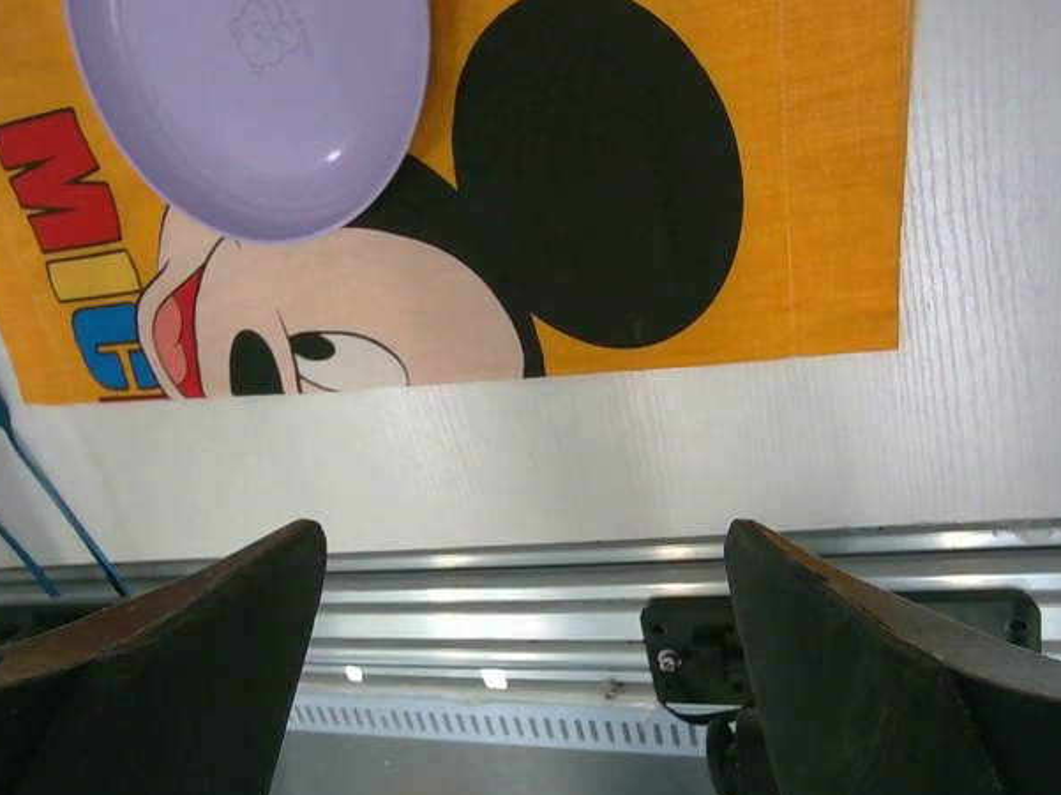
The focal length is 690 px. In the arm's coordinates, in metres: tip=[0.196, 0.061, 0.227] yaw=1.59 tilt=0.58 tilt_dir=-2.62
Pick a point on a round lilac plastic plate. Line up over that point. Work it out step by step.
Round lilac plastic plate: at (267, 113)
Going straight down, the gripper lands at: (660, 321)
Gap right in the image: about -0.209 m
Gap up in the image: about 0.096 m
Image right, in the arm's axes = (cos(yaw), sin(yaw)) = (cos(1.59), sin(1.59)) = (-0.019, 1.000)
Image up, in the arm's axes = (-sin(yaw), cos(yaw)) = (-1.000, -0.019)
Move = gap right * image right + gap up * image up = -0.209 * (-0.019, 1.000) + 0.096 * (-1.000, -0.019) = (-0.092, -0.211) m
Goal = tip + move = (0.196, 0.061) + (-0.092, -0.211) = (0.104, -0.150) m
Length of the move = sqrt((-0.092)^2 + (-0.211)^2) = 0.230 m
Already lined up (within 0.02 m)? 0.230 >= 0.02, so no
